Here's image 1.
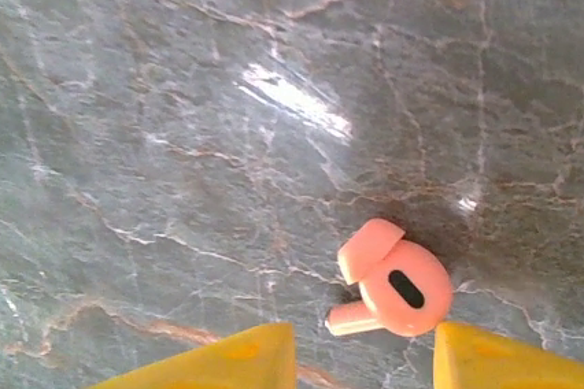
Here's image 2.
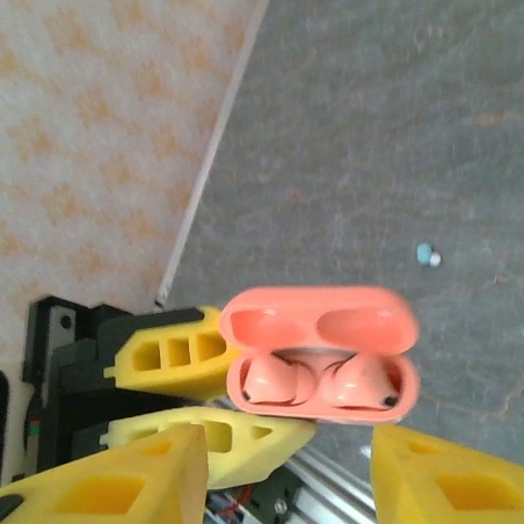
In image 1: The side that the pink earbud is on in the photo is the right.
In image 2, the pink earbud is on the right.
